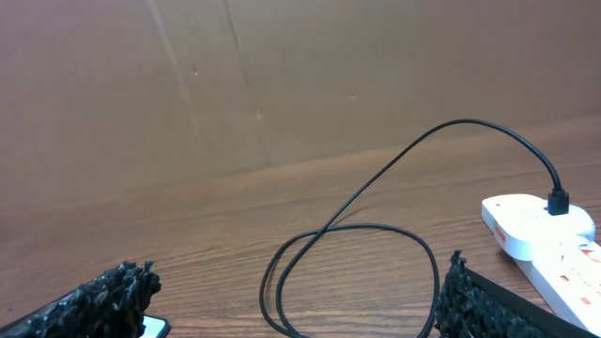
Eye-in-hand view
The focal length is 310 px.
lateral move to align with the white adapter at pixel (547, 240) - right 21.0 cm
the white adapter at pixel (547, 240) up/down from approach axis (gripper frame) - down 9.1 cm
